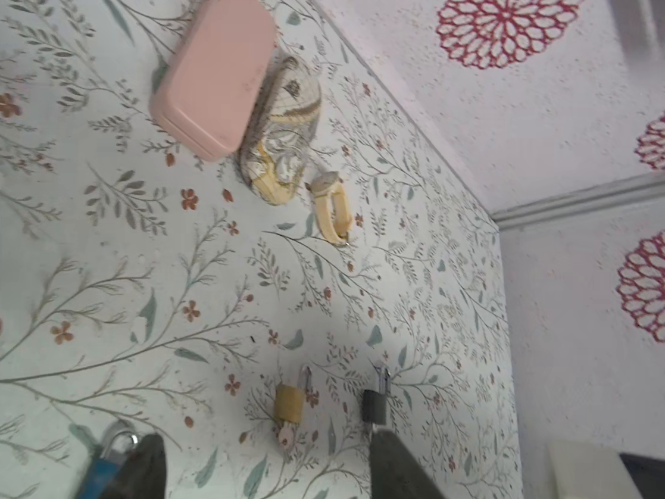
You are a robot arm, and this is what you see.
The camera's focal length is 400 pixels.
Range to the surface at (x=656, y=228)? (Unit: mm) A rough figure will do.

~807 millimetres.

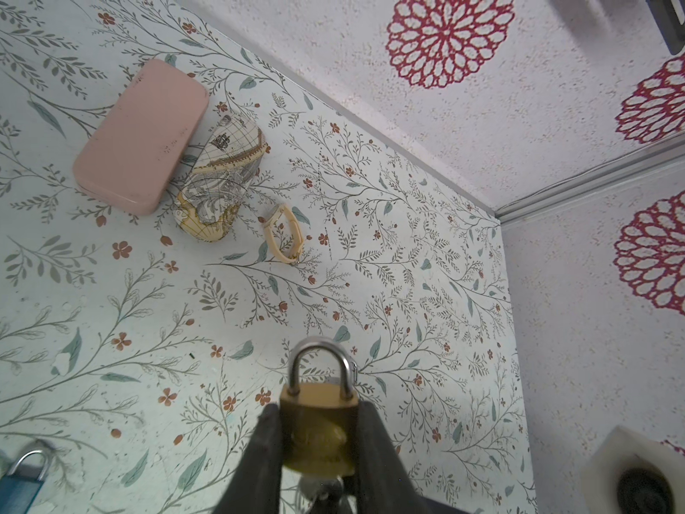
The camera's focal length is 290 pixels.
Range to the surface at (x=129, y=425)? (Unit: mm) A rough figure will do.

~233 millimetres.

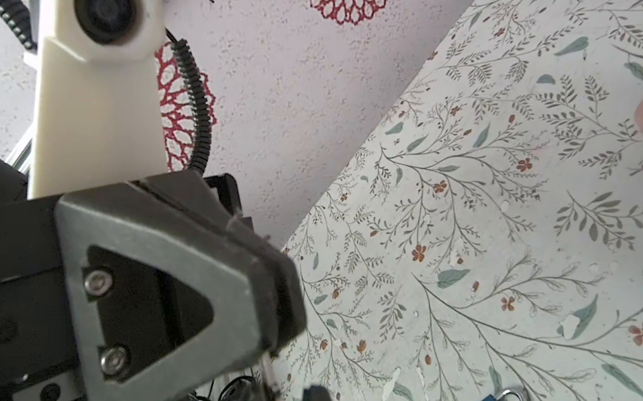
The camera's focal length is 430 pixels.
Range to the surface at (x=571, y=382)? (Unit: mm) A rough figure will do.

~296 millimetres.

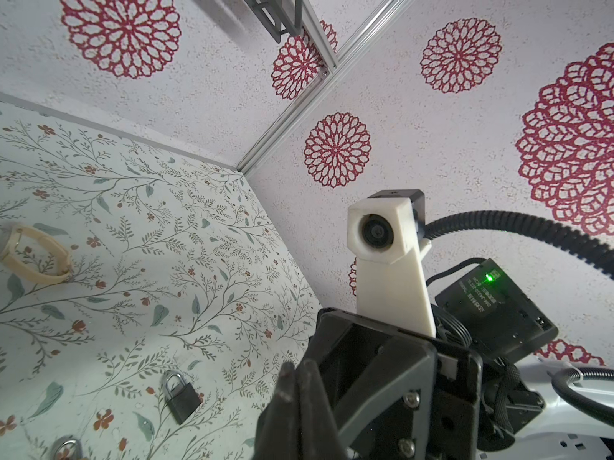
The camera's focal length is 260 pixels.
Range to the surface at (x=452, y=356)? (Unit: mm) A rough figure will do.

~142 millimetres.

